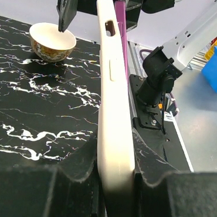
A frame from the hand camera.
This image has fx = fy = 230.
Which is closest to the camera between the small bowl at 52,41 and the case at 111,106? case
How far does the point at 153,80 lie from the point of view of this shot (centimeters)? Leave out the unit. 53.8
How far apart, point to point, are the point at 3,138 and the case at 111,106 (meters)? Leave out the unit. 0.375
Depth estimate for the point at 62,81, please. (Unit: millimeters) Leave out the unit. 569
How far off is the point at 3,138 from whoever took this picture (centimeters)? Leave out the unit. 41.4
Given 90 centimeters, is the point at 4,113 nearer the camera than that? Yes.
